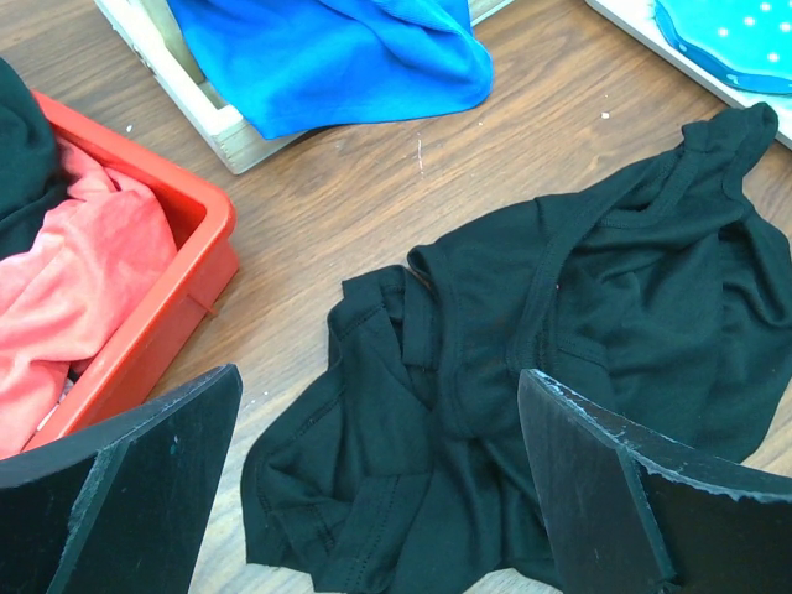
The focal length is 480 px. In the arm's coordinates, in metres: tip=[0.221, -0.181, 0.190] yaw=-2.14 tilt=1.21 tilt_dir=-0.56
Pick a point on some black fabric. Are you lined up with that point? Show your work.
Black fabric: at (31, 178)
Going straight down, the gripper lands at: (395, 435)
Offset right in the image ≈ -0.218 m
Offset up in the image ≈ 0.142 m
Image right, in the arm's axes = (cos(yaw), sin(yaw)) = (cos(-2.14), sin(-2.14)) = (-0.539, -0.842)
Image up, in the arm's axes = (-sin(yaw), cos(yaw)) = (0.842, -0.539)
Move = offset right × image right + offset up × image up = -0.218 × (-0.539, -0.842) + 0.142 × (0.842, -0.539) = (0.237, 0.107) m
Goal = tip + move = (0.221, -0.181) + (0.237, 0.107) = (0.458, -0.074) m
Distance to move = √(0.237² + 0.107²) = 0.260 m
Lined up (within 0.02 m)? 0.260 ≥ 0.02, so no
